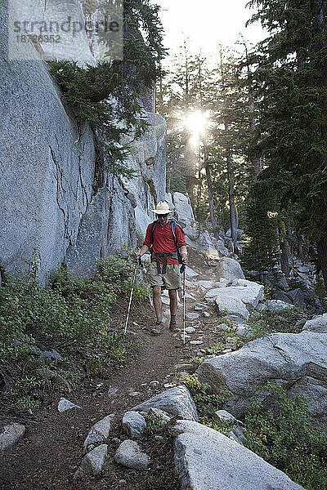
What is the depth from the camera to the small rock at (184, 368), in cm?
558.8
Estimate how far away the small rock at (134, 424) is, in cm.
347.2
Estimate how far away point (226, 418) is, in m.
4.219
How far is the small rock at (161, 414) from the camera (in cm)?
364.1
